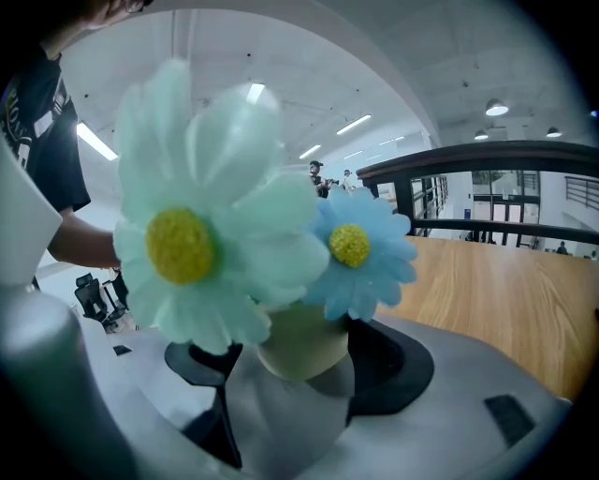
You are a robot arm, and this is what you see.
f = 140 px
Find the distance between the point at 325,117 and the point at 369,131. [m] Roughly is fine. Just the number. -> 1.6
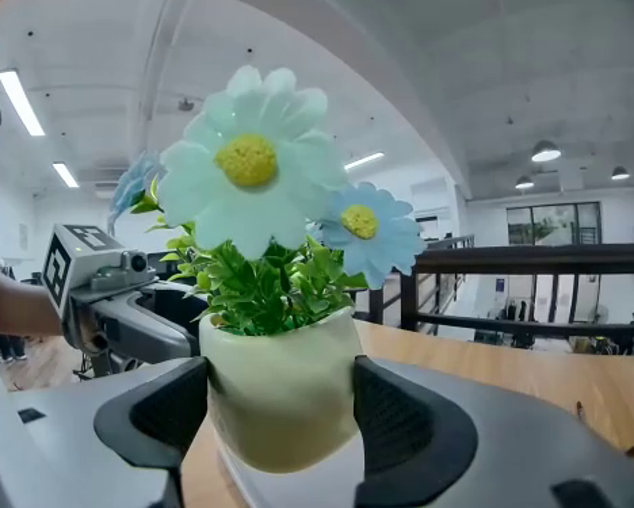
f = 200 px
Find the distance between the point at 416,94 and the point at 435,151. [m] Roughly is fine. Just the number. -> 1.3
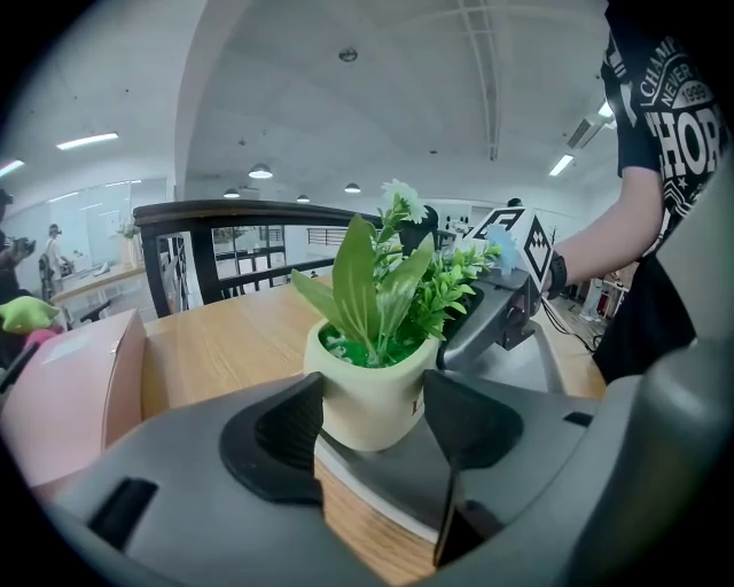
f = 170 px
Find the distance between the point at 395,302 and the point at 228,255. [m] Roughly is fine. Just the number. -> 8.2
